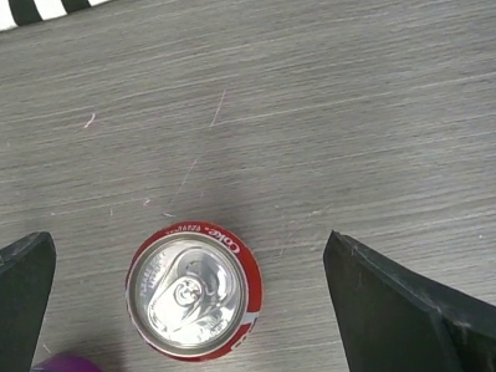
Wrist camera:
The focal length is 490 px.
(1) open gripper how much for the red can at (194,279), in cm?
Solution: The red can at (194,279) has a width of 6.1 cm.
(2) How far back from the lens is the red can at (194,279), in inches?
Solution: In camera coordinates, the red can at (194,279) has a depth of 8.4 in.
